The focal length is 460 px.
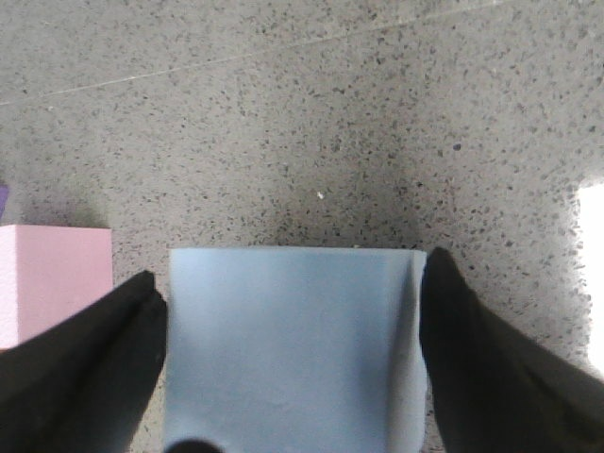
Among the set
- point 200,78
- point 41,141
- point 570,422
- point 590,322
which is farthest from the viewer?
point 41,141

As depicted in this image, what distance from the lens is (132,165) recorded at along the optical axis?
282 mm

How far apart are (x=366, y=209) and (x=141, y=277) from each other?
5.38 inches

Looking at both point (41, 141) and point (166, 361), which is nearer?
point (166, 361)

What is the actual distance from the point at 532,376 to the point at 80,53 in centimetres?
32.1

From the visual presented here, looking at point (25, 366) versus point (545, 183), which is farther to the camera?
point (545, 183)

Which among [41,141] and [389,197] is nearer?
[389,197]

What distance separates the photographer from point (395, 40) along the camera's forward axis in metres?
0.223

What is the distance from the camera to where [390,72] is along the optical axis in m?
0.223

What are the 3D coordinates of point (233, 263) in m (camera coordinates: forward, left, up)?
(0.114, 0.017, -0.014)

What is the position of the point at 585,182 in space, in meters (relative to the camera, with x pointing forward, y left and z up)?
(0.188, -0.114, 0.009)

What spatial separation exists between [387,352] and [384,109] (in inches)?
5.77

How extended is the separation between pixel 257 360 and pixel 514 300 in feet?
0.429

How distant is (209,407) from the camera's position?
0.372ft

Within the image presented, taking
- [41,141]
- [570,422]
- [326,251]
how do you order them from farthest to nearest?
1. [41,141]
2. [326,251]
3. [570,422]

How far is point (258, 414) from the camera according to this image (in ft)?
0.357

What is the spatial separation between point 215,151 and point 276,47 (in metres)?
0.065

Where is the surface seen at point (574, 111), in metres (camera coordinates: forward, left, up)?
(0.191, -0.111, 0.038)

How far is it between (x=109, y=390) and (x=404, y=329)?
6.9cm

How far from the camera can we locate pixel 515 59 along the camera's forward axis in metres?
0.201

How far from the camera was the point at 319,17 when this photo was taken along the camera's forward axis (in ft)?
0.785

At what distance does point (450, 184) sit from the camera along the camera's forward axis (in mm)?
208

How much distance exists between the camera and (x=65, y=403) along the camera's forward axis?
0.071 meters
